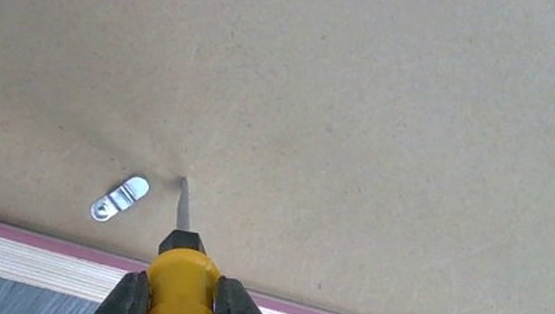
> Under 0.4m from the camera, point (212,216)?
Yes.
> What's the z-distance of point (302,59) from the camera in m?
0.209m.
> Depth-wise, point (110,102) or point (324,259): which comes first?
Point (110,102).
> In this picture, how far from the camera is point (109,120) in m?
0.203m.
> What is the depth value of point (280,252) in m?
0.228m.
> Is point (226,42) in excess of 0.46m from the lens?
No.
